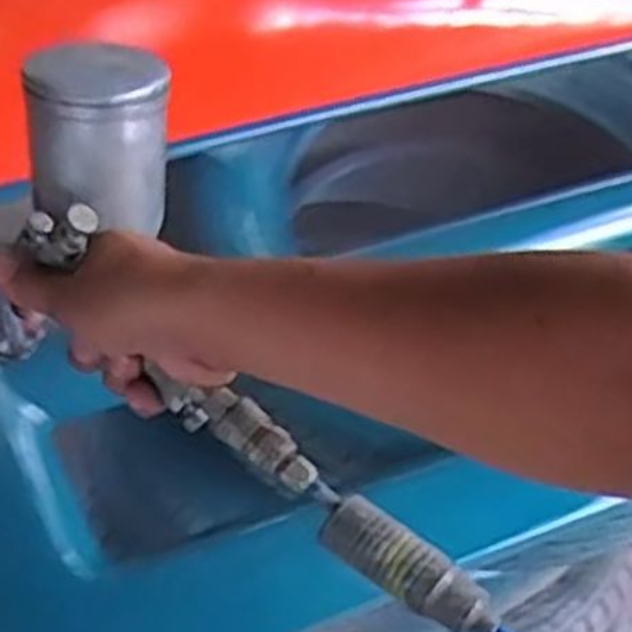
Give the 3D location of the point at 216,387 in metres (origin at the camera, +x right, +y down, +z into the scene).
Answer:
(-0.049, 0.035, 0.544)

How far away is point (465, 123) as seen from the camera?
3.642ft

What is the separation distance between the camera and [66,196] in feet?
1.963

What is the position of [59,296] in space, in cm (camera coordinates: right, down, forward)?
(-12.7, -1.0, 54.6)

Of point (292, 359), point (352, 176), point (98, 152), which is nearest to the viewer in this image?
point (292, 359)

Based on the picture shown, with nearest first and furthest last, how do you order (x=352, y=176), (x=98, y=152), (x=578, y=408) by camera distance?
(x=578, y=408)
(x=98, y=152)
(x=352, y=176)

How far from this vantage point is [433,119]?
1119 mm

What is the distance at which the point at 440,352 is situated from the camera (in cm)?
44.1

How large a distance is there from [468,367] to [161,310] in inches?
6.14

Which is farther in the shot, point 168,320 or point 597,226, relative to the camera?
point 597,226

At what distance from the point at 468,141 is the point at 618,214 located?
0.240 meters

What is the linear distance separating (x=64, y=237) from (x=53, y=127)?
65 millimetres

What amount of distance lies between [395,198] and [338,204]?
2.41 inches

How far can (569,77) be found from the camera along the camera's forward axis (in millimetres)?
1065

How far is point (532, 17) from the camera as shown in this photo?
1859 millimetres

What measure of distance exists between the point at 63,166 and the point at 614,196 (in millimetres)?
506

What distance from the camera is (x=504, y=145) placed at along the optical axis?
111.4 cm

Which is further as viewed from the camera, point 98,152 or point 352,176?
point 352,176

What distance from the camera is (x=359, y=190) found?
46.33 inches

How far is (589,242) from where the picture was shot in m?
0.928

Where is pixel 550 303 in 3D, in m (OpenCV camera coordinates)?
(0.090, -0.005, 0.423)

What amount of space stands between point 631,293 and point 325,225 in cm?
80.4

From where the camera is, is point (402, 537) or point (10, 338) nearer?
point (402, 537)
